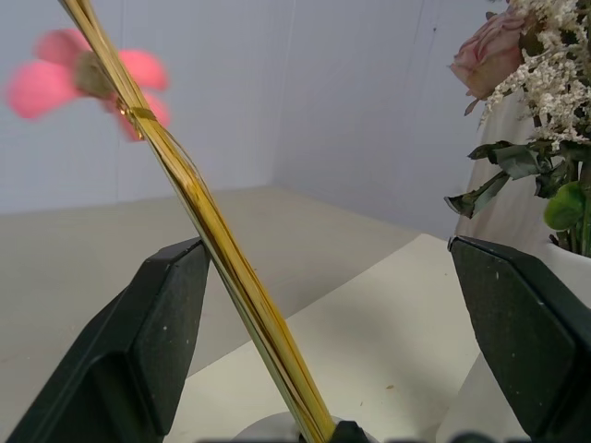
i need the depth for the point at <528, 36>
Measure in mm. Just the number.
153
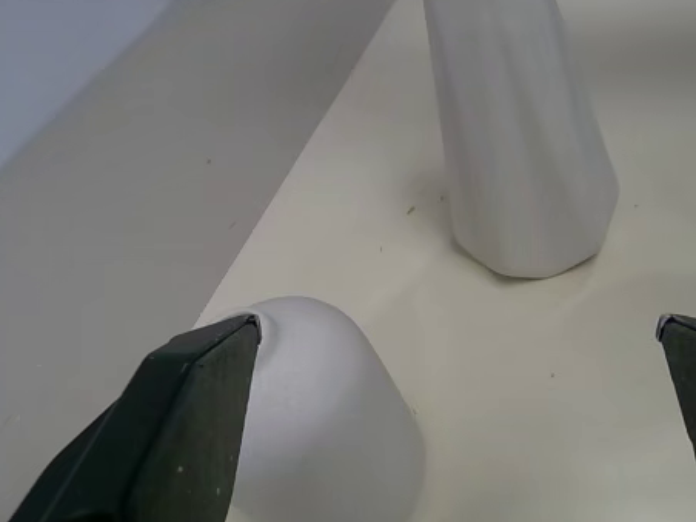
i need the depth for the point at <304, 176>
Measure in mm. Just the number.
446
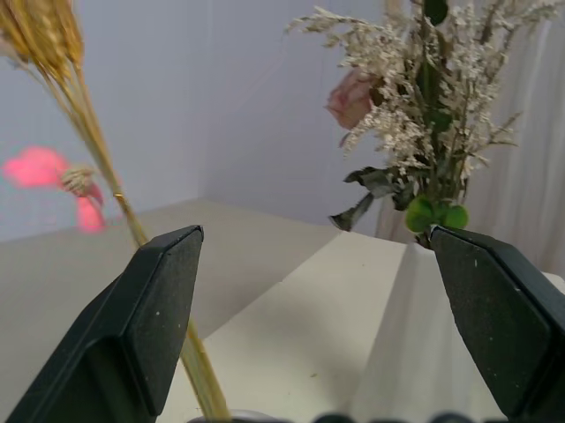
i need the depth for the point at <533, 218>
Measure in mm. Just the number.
1130
